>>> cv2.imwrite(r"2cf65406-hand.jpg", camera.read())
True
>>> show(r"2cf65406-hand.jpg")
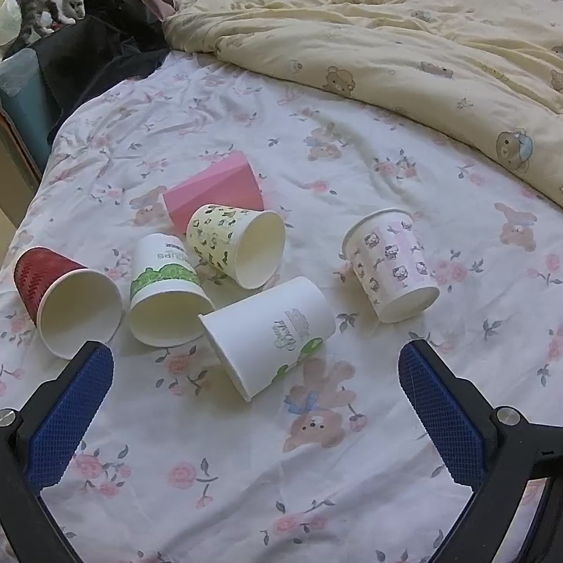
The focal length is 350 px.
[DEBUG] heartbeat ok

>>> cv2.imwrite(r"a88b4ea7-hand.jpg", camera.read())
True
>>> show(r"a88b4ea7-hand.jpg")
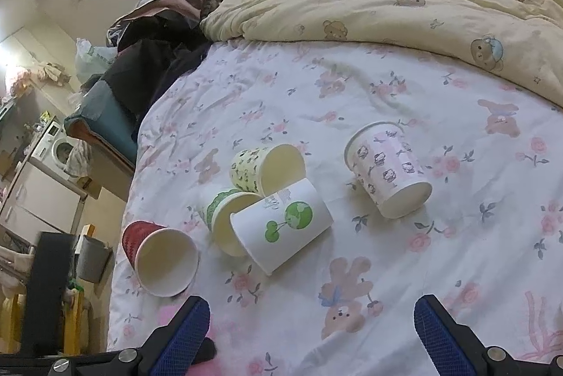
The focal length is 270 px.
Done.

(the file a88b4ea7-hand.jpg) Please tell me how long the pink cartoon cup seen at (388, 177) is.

It's 9 centimeters long.

